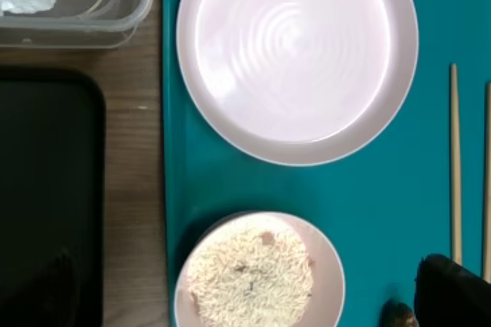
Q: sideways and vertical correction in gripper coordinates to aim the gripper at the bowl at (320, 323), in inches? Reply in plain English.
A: The sideways and vertical offset from the gripper's axis to the bowl at (320, 323) is 2.1 in to the right and 8.1 in down.
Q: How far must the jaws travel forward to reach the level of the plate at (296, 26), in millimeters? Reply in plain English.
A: In the gripper's forward direction, the gap from the tips to the plate at (296, 26) measures 259 mm.
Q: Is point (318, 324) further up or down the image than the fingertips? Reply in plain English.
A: In the image, point (318, 324) appears further down.
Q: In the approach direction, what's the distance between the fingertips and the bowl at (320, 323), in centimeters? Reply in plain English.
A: In the gripper's forward direction, the gap from the tips to the bowl at (320, 323) measures 15.1 cm.
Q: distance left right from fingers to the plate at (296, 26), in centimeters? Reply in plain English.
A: I need to move sideways to line up with the plate at (296, 26), and the move is 3.6 cm to the right.
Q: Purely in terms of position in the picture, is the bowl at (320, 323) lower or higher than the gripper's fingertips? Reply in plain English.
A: The bowl at (320, 323) is lower in the picture.
